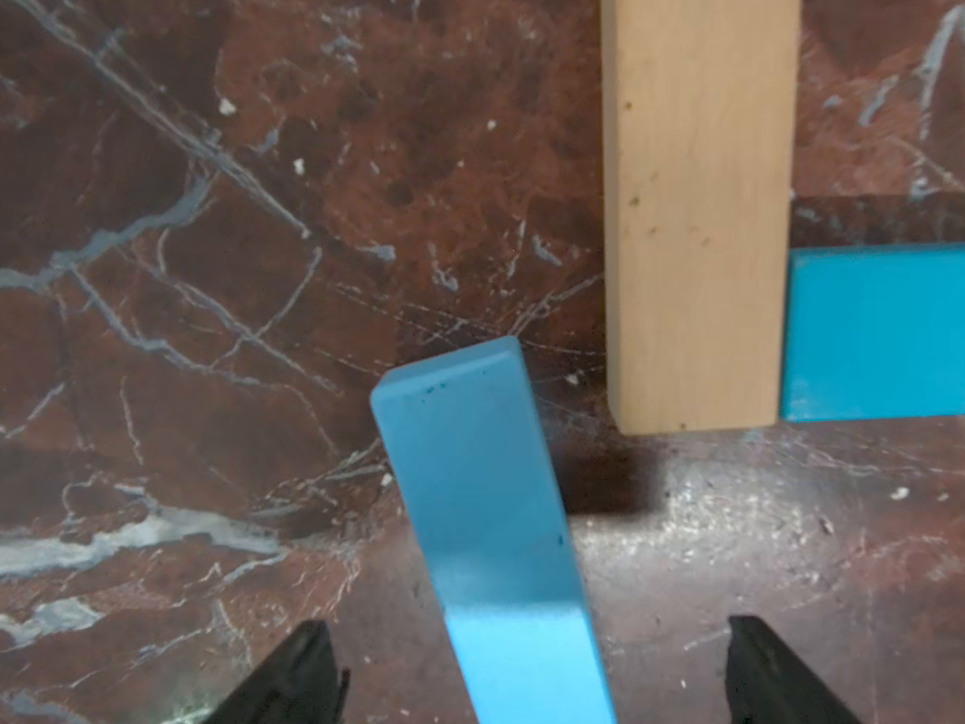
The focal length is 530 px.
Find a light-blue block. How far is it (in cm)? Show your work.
Pixel: (456, 416)
Edges: (431, 579), (570, 540)
Size in the image = sqrt((570 - 431)^2 + (579 - 540)^2) = 144 px
True size ≈ 2.9 cm
Distance = focal length * true size / size in the image = 530 * 2.9 / 144 = 10.7 cm
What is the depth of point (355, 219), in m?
0.10
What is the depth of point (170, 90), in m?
0.10
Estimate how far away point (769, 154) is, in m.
0.09
